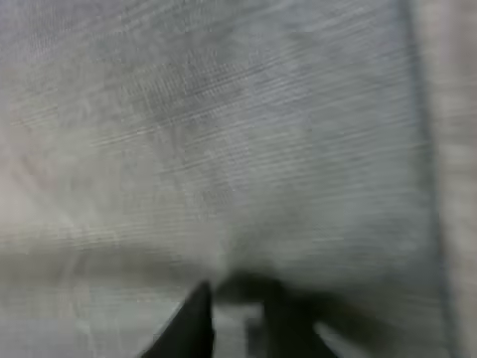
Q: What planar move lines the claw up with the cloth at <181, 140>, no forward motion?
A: Roughly 0.017 m to the left and 0.045 m up.
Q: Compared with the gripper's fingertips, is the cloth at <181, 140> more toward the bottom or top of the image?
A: The cloth at <181, 140> is closer to the top edge than the gripper's fingertips.
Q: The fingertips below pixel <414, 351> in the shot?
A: No.
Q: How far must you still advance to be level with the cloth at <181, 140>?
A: Looks like 0.009 m.
